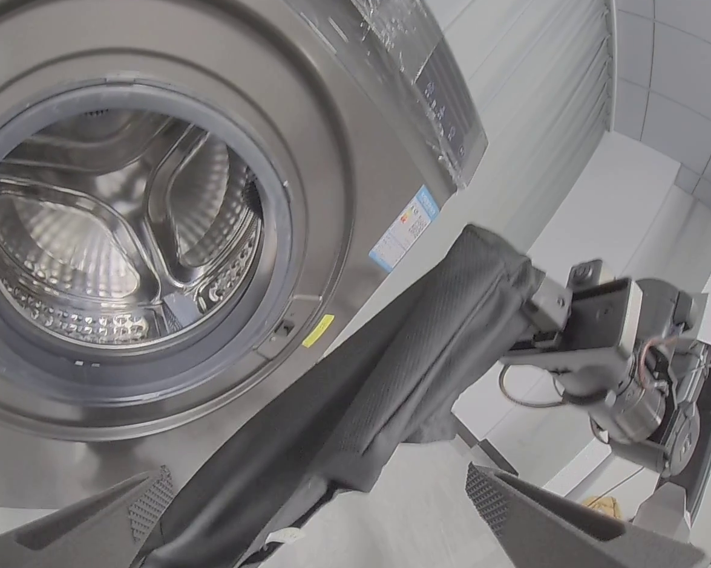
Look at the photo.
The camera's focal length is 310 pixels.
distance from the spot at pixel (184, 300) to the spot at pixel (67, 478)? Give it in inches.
14.7 inches
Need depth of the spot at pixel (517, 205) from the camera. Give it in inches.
70.1 inches
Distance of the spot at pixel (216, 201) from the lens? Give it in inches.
21.2 inches
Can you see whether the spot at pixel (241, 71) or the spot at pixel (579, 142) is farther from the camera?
the spot at pixel (579, 142)
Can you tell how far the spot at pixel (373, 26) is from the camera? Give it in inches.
8.7 inches
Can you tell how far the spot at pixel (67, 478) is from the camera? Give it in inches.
10.3 inches
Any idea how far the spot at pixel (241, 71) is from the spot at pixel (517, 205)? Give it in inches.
75.6 inches
